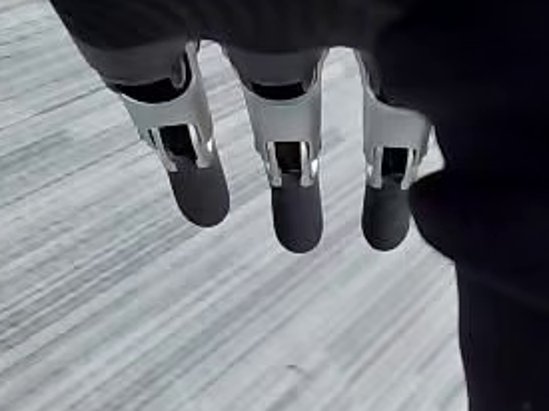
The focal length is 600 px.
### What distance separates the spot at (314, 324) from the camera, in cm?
approx. 75 cm

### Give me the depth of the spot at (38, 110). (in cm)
approx. 69 cm

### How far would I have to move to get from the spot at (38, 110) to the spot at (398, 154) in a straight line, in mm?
approx. 603 mm

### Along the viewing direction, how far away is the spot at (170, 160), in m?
approx. 0.16 m

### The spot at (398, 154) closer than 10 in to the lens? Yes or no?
yes

